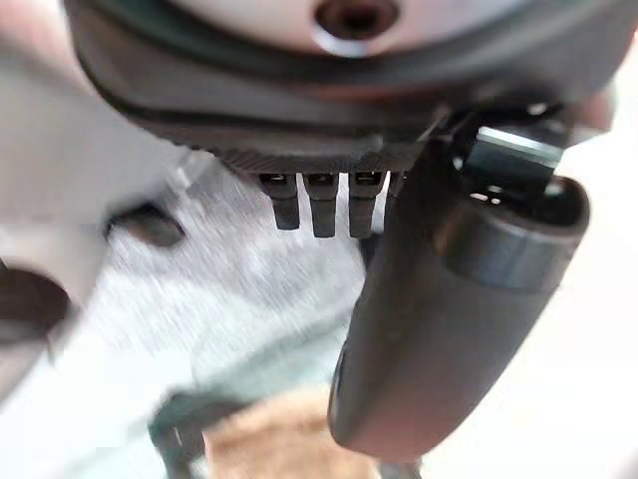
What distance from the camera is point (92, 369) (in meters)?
0.607

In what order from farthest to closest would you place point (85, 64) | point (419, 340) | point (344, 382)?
point (344, 382), point (419, 340), point (85, 64)

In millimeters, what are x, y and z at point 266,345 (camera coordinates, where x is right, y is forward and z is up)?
(-152, 681, -213)

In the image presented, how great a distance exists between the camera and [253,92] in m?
0.049

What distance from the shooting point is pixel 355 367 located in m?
0.092

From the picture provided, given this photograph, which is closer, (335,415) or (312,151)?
(312,151)

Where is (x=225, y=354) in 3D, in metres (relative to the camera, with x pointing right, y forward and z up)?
(-0.237, 0.662, -0.227)

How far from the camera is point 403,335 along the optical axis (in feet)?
0.235

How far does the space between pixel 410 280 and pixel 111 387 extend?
793mm

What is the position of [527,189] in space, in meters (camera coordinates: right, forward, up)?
(0.035, 0.055, 0.011)

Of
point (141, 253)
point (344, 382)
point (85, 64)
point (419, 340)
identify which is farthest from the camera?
point (141, 253)

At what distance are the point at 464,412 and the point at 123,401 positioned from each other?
0.794 metres

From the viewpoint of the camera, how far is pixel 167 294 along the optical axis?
590 mm

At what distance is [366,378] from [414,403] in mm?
14

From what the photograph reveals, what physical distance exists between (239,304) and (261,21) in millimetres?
632

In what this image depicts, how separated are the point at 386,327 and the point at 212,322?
2.059ft

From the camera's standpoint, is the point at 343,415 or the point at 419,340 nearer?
the point at 419,340

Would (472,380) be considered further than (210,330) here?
No

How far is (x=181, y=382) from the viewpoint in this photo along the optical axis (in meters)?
0.661

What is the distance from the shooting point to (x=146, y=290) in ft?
1.895

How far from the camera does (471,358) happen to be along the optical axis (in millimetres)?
70

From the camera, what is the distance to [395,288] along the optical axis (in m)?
0.069

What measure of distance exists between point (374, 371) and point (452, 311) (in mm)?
32
